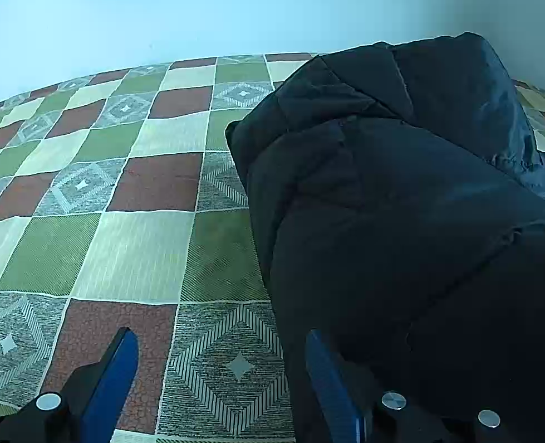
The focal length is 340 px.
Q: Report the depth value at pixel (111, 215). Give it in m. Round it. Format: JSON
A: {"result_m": 0.34}
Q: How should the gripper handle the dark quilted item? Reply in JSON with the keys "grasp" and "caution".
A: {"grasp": "pinch a fold or edge of the fabric", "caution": "lift slowly, as it is soft and may shift or snag"}
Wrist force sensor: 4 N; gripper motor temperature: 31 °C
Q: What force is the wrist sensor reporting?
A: 4 N
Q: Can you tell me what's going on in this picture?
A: A gripper is positioned over a dark, padded fabric item lying on a patterned cloth of green, brown and pale squares, with a plain light blue surface behind.
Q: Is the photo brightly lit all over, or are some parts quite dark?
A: Bright background, quite dark foreground
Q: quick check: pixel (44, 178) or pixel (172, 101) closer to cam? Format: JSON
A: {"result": "pixel (44, 178)"}
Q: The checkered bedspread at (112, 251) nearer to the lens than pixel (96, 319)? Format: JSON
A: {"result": false}
